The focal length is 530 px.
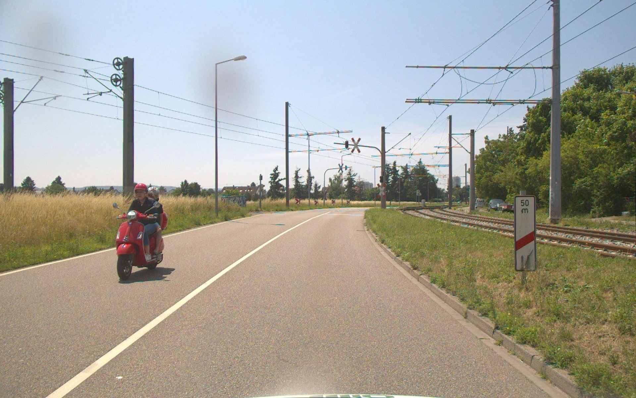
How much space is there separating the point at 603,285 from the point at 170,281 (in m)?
6.67

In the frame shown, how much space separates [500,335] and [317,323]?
2.12 meters

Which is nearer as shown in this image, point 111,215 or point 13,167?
point 111,215

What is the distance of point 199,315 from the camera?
6.77 m

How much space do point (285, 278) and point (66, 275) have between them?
403 cm

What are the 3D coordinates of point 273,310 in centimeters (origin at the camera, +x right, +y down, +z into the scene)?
(-67, 145, 713)

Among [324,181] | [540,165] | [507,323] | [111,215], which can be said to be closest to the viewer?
[507,323]

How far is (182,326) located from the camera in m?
6.17

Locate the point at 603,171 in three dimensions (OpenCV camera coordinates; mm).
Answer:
(19572, -1586, 37312)

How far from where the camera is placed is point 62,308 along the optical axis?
22.9 ft

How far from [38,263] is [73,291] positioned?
369 cm

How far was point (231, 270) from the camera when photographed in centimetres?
1066

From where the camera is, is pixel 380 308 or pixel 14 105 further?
pixel 14 105

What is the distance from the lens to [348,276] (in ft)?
33.3

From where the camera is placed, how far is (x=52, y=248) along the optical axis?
13.7m

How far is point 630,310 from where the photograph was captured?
5174mm

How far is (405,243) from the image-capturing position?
45.8ft

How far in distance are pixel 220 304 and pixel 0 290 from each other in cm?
371

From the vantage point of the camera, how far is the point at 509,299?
6597mm

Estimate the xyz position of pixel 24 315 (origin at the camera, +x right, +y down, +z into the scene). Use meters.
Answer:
(-3.71, 1.42, 6.63)

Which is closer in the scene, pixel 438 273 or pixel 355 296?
pixel 355 296

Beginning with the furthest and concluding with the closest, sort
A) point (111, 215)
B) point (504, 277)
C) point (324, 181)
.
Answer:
point (324, 181) → point (111, 215) → point (504, 277)

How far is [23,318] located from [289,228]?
16852 mm
